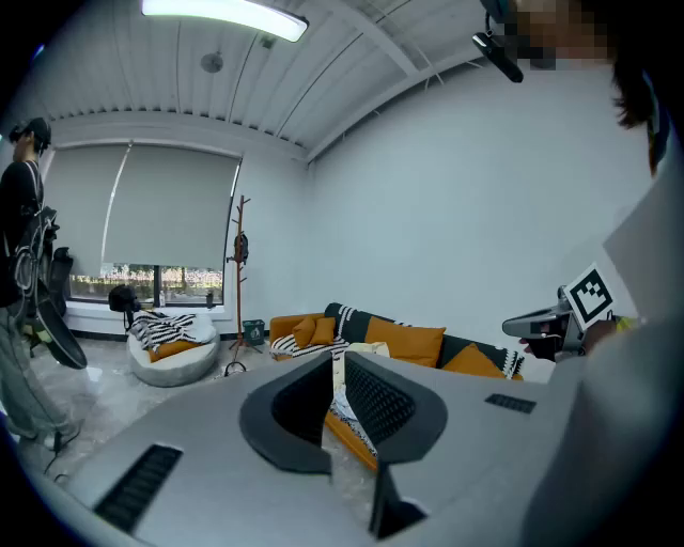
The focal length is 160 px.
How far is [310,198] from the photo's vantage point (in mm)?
2259

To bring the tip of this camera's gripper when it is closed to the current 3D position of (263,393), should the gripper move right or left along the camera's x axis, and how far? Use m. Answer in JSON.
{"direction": "left", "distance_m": 0.039}

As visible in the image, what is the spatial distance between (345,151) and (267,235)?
4.859 ft

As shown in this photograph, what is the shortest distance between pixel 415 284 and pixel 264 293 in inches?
69.87

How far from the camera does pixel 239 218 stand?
143.9cm

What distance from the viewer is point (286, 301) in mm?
2158

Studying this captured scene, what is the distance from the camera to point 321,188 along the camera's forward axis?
206.7 cm

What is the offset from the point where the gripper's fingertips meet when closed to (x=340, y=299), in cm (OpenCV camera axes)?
(1.0, 21.0, 151.3)

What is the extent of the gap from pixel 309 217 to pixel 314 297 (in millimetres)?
1147

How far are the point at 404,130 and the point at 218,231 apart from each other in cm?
236.3

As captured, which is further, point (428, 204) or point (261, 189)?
point (261, 189)

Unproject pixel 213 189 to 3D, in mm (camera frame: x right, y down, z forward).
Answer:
(-1647, -1111, 1655)

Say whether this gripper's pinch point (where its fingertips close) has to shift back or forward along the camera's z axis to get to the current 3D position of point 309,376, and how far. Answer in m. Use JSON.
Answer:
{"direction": "back", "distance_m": 0.035}

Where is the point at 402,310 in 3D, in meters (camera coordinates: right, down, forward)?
(0.459, 0.263, 1.101)

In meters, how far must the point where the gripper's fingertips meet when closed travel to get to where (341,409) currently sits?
0.718

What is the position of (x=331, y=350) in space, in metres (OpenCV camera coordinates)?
(-0.051, 0.575, 1.130)

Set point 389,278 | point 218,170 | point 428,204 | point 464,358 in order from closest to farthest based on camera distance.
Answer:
point 464,358 → point 428,204 → point 389,278 → point 218,170

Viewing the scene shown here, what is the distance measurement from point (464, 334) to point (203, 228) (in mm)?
2752

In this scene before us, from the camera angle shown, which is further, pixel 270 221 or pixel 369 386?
pixel 270 221

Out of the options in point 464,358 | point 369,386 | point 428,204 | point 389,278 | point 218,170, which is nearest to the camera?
point 369,386

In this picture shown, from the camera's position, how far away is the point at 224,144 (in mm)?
1561

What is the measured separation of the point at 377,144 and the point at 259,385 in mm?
1919

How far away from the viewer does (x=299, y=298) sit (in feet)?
7.434

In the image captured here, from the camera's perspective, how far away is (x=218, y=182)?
168.3 centimetres

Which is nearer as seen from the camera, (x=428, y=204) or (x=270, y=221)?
(x=428, y=204)

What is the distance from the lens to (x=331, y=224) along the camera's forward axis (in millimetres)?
1818

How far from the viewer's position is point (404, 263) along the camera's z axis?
3.677 ft
